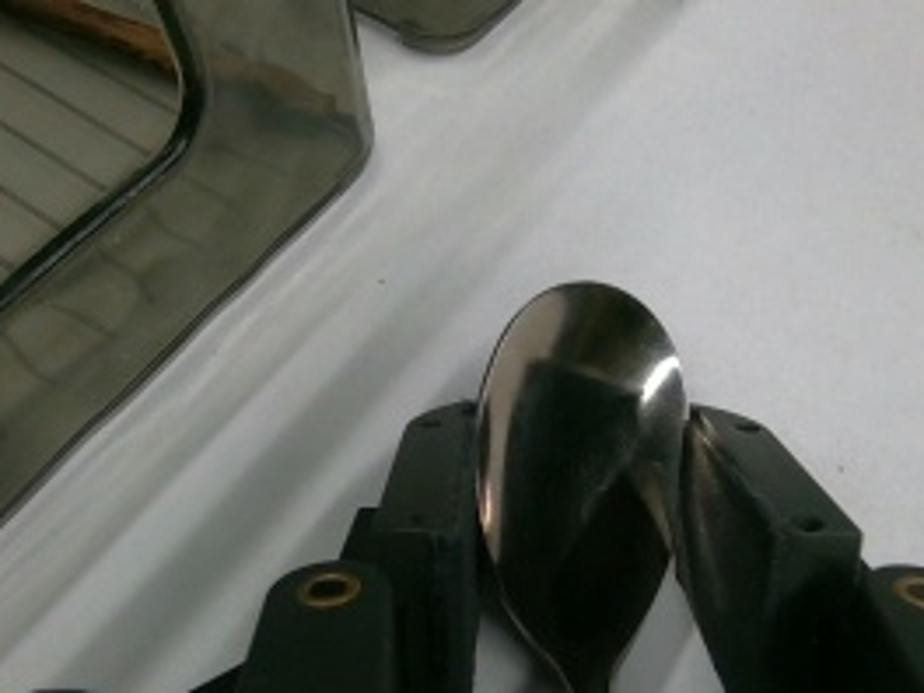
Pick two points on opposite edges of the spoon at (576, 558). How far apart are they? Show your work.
Actual span ≈ 2.0 cm
Opposite edges: (487, 549), (661, 567)
Span in the image = √((661 − 487)² + (567 − 549)²) = 175 px
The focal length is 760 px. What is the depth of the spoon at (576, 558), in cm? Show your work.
Distance = focal length × actual span / span in the image = 760 × 2.0 / 175 = 8.7 cm
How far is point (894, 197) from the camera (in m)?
0.139
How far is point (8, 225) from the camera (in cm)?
12.9
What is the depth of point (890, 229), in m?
0.136
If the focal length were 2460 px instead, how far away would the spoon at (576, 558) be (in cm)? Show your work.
Distance = focal length × actual span / span in the image = 2460 × 2.0 / 175 = 28.1 cm
